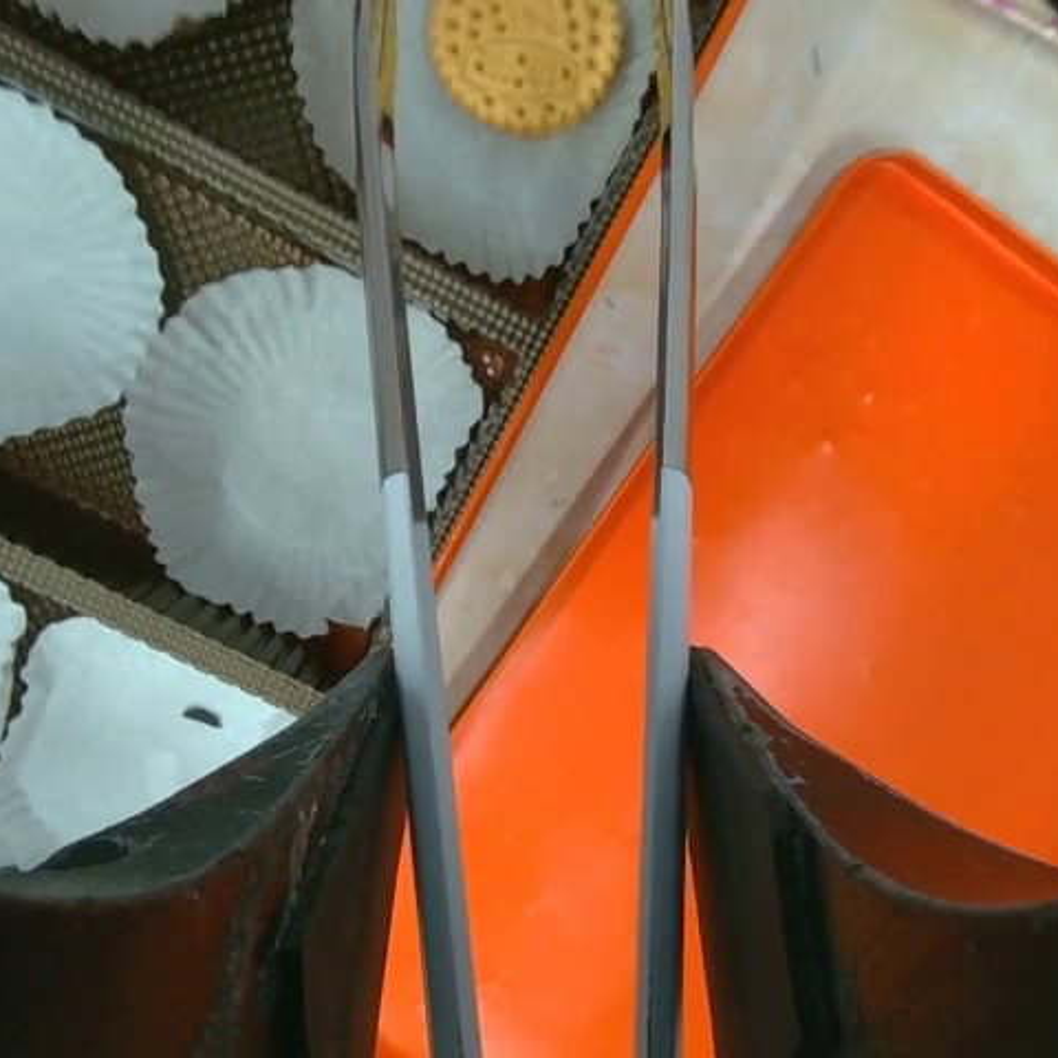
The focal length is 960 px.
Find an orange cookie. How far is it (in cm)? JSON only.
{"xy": [525, 54], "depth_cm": 23.8}
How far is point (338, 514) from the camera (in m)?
0.26
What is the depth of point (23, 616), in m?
0.26
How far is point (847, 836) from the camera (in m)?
0.08
